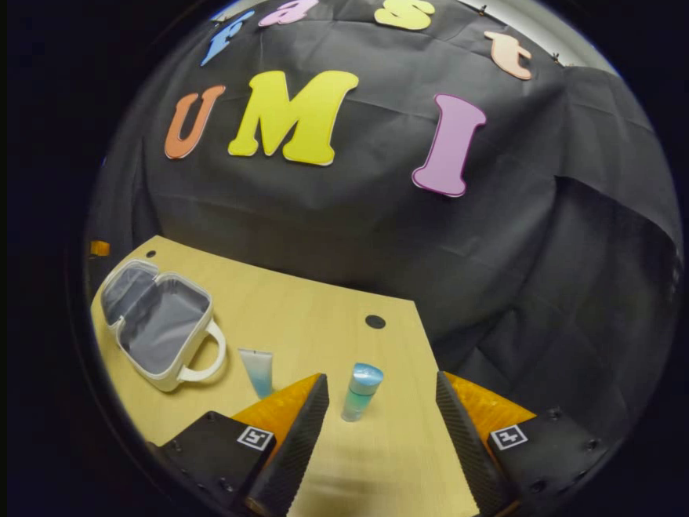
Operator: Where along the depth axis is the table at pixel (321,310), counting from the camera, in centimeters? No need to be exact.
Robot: About 62 centimeters from the camera.
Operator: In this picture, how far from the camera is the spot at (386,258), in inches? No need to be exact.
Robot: It's 28 inches away.
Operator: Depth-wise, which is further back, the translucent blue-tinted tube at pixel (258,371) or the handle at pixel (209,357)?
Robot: The handle is further away.
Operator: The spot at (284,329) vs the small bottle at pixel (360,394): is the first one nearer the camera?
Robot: No.
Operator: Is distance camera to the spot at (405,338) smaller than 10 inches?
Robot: No.
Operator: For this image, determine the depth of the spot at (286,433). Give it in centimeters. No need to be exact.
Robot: It's 8 centimeters away.
